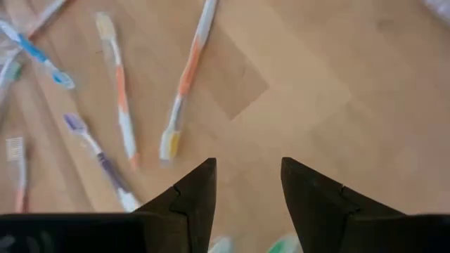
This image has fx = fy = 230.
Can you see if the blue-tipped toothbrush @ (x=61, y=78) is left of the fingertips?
Yes.
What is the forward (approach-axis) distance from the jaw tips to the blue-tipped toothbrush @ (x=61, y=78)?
8.1 in forward.
